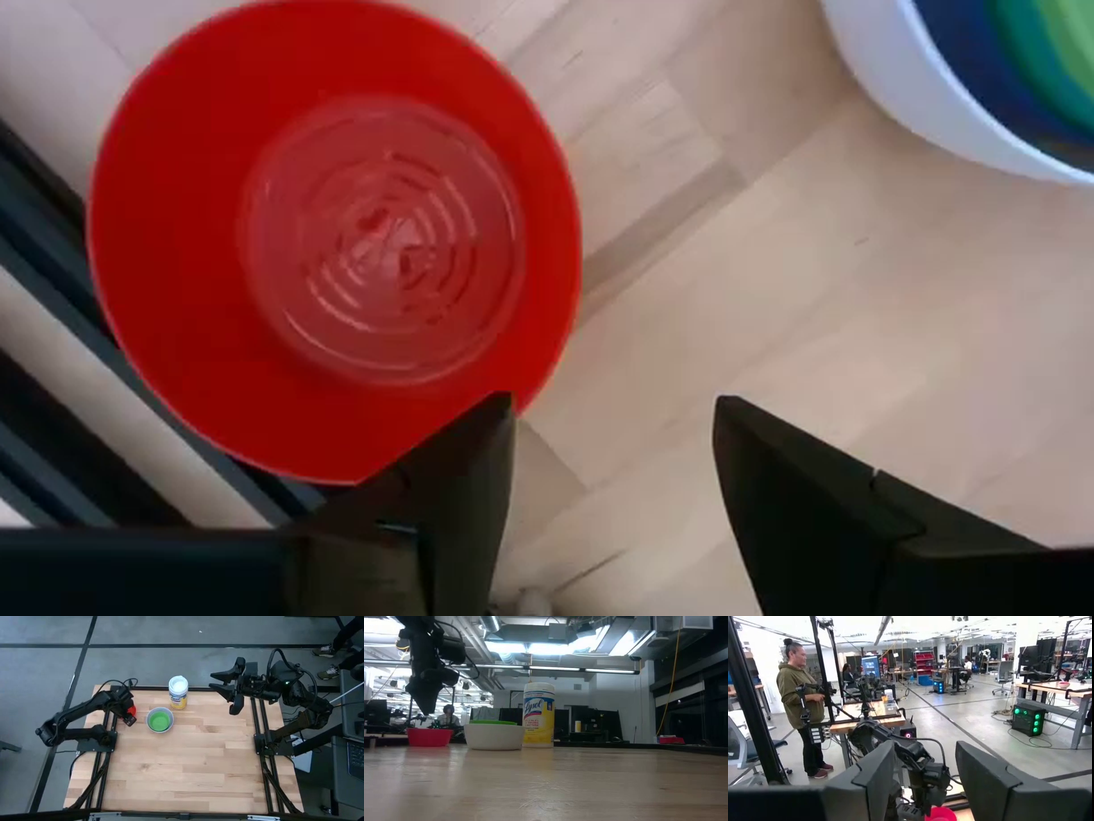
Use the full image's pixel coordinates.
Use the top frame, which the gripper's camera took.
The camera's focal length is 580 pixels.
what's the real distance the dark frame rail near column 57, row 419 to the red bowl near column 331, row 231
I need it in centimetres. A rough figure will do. 11
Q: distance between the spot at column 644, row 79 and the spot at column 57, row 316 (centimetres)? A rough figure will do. 19
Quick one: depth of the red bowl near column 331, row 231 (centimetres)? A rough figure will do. 18
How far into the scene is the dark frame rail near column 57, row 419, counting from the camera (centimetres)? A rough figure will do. 19
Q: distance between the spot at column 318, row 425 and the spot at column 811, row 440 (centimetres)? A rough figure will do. 13
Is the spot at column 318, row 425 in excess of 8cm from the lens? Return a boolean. true
